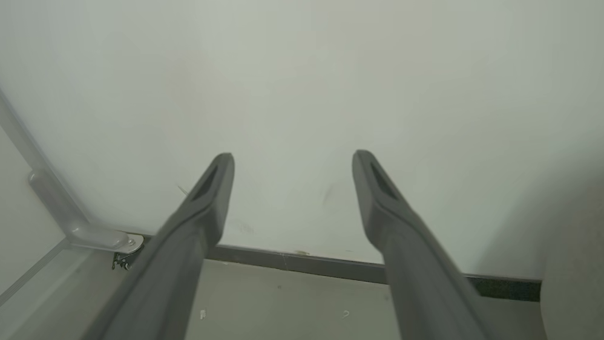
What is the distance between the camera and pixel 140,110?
Pixel 140,110 sits about 43.4 cm away.
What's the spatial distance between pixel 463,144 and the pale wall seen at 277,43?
Best guess: 23.3 cm.
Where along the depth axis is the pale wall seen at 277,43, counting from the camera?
Its depth is about 32.2 cm.
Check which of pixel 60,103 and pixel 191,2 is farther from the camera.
It's pixel 60,103.
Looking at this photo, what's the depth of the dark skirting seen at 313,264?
Roughly 55.0 cm.
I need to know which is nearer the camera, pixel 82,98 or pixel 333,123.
Pixel 333,123 is closer to the camera.
